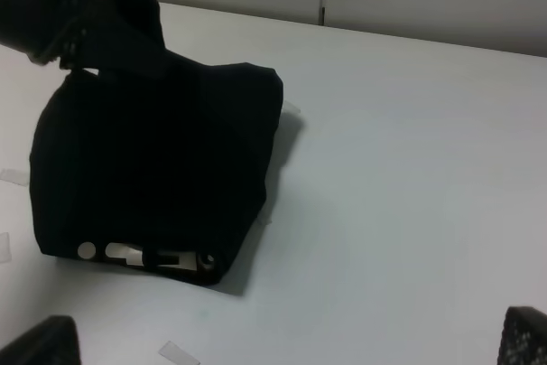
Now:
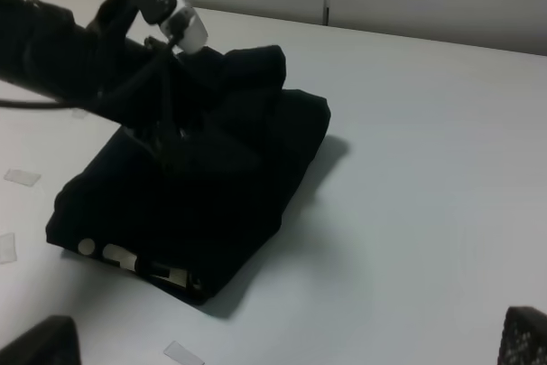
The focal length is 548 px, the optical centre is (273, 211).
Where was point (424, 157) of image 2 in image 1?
[419, 157]
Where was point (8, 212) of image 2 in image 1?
[2, 212]
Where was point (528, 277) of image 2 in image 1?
[523, 277]
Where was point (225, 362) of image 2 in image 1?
[221, 362]
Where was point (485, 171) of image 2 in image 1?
[480, 170]
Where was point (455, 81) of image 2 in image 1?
[450, 81]
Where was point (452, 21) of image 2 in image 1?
[447, 21]
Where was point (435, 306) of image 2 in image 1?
[431, 305]
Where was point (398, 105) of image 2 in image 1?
[393, 105]
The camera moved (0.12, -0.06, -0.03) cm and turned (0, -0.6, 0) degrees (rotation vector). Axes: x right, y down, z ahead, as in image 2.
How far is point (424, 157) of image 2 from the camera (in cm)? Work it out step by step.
In image 1: (419, 157)
Lens distortion: small
With the camera's turn undone = (419, 157) rotated by (0, 0.6, 0) degrees = (425, 157)
Parallax in x = 425 - 424 = 1 px, too small to triangulate
Estimated depth: about 53.7 cm
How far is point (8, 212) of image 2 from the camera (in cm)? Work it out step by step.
In image 1: (2, 212)
Lens distortion: small
With the camera's turn undone = (2, 212) rotated by (0, 0.6, 0) degrees = (9, 212)
Parallax in x = 9 - 8 = 1 px, too small to triangulate
Estimated depth: about 48.3 cm
